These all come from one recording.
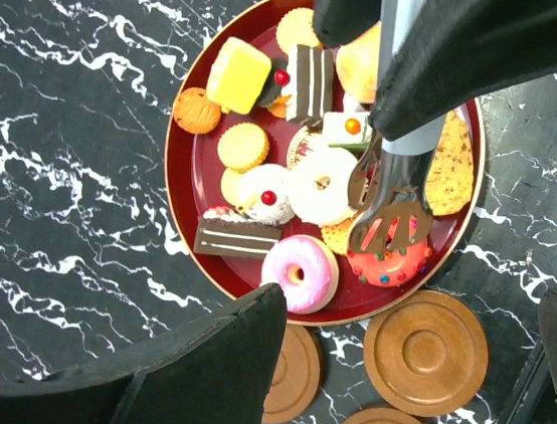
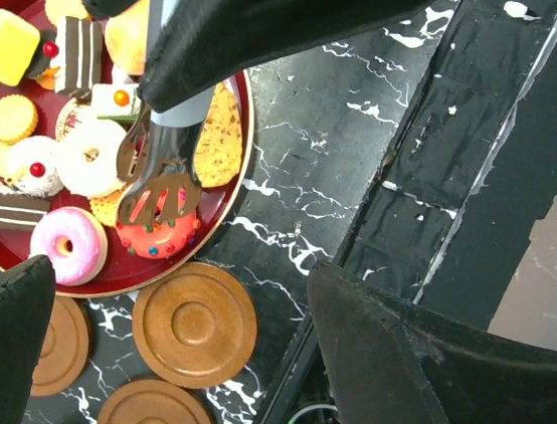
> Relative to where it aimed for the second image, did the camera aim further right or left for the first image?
Left
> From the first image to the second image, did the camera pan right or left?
Right
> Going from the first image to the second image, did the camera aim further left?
No
